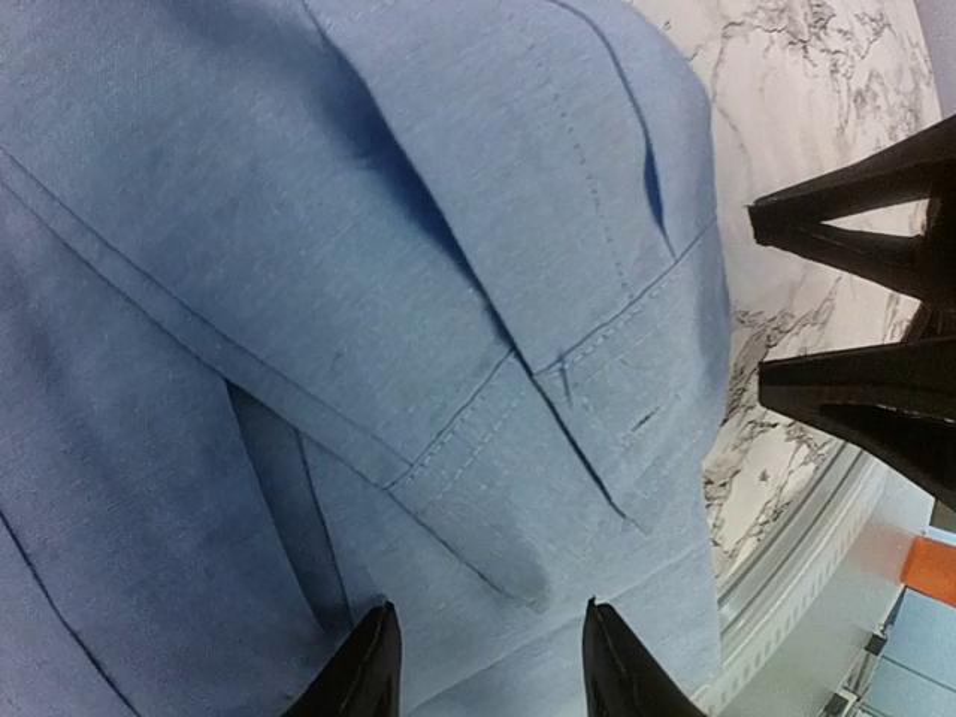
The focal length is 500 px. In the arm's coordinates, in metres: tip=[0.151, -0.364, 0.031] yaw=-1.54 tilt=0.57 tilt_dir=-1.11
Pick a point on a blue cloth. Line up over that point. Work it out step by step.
Blue cloth: pixel (366, 324)
Spot straight below the gripper: (460, 596)
Gap right in the image ≈ -0.016 m
Gap up in the image ≈ 0.062 m
Image right, in the arm's axes = (cos(yaw), sin(yaw)) = (cos(-1.54), sin(-1.54)) = (0.031, -1.000)
Image up, in the arm's axes = (-sin(yaw), cos(yaw)) = (1.000, 0.031)
Move = gap right × image right + gap up × image up = -0.016 × (0.031, -1.000) + 0.062 × (1.000, 0.031) = (0.062, 0.018) m
Target = tip + move = (0.151, -0.364) + (0.062, 0.018) = (0.213, -0.346) m
Length of the move = √(0.062² + 0.018²) = 0.065 m
Lined up before the move (within 0.02 m)? 0.065 ≥ 0.02, so no
